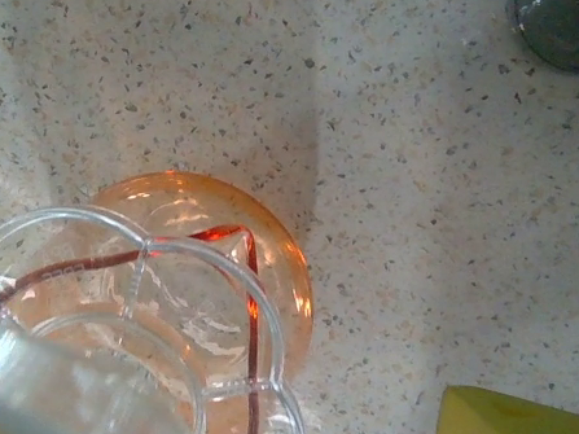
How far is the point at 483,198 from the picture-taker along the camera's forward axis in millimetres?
198

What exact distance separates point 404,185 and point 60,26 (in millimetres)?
146

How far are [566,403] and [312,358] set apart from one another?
4.13 inches

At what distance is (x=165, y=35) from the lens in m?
0.19

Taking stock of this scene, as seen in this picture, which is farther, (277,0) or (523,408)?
(277,0)

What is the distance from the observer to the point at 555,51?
180 mm

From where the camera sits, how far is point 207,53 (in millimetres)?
191

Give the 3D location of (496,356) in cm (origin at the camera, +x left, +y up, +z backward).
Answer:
(-8.3, -5.7, -20.8)

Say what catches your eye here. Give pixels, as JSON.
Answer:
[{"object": "dripper", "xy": [144, 349]}, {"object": "carafe", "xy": [222, 232]}]

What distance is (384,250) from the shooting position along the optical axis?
202 millimetres

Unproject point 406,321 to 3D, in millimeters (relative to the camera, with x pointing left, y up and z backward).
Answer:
(-47, -42, -206)

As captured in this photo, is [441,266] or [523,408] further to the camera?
[441,266]

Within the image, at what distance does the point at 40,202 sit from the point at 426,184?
0.15 metres

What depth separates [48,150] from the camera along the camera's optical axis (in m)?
0.20

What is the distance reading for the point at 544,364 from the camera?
208 mm

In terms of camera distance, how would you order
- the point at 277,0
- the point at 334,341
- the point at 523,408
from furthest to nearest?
the point at 334,341 > the point at 277,0 > the point at 523,408

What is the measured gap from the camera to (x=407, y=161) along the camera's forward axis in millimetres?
196

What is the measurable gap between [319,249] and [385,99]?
0.06 meters
